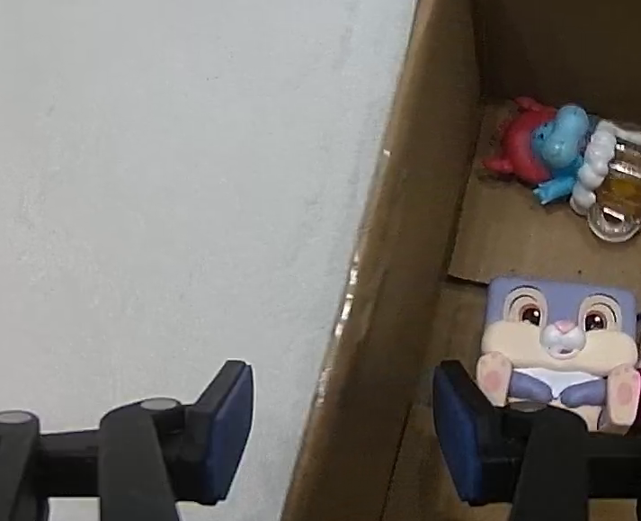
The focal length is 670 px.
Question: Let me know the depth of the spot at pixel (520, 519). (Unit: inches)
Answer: 2.8 in

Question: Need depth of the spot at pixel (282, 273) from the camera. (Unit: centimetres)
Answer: 23.3 cm

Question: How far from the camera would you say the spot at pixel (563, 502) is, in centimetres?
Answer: 7.4 cm

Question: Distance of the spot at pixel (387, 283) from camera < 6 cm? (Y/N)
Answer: N

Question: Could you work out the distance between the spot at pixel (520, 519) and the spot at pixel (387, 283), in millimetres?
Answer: 80 mm

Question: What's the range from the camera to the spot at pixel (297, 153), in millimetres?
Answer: 246 mm

